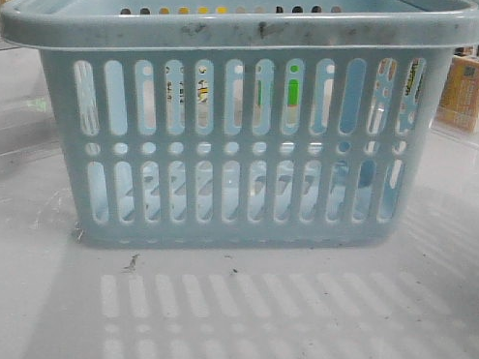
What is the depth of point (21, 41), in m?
0.28
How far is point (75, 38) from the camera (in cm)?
27.0
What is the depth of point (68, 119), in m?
0.32
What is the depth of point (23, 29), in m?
0.28
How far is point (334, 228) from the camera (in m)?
0.36
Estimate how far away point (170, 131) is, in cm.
32.1
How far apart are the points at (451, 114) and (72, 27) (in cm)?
46.1
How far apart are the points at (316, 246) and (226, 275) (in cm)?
7.9
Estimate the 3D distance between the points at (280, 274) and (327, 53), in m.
0.16
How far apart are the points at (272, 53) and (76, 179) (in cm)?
16.4
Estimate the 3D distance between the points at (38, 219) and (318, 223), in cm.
23.3
